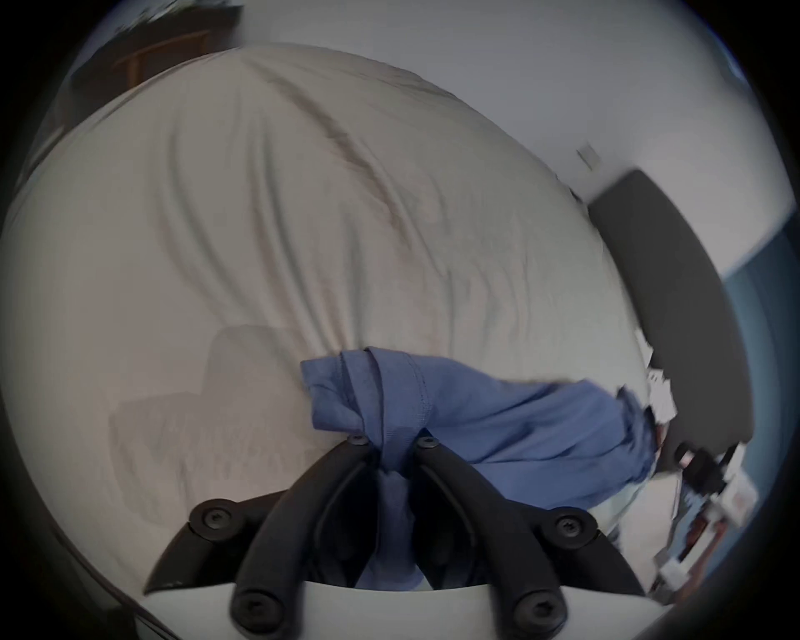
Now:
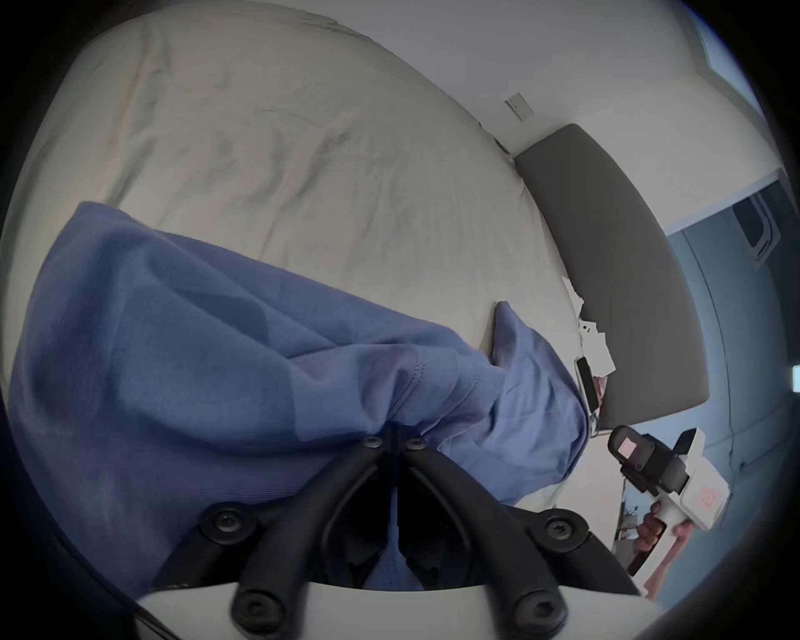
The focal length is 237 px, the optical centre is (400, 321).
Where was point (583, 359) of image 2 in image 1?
[648, 408]
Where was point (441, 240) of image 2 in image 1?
[579, 332]
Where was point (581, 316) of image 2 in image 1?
[650, 366]
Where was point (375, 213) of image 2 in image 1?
[556, 323]
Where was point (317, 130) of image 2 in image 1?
[517, 253]
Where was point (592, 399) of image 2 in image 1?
[654, 442]
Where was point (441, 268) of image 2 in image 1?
[581, 353]
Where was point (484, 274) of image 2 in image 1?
[596, 350]
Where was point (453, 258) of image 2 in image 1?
[584, 344]
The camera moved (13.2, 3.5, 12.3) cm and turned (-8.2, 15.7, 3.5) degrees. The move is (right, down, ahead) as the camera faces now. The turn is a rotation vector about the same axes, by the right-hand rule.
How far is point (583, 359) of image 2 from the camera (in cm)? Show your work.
In image 1: (648, 408)
Lens distortion: too large to triangulate
Depth by eye ≈ 52.9 cm
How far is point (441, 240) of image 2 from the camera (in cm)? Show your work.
In image 1: (579, 332)
Lens distortion: too large to triangulate
Depth by eye ≈ 21.2 cm
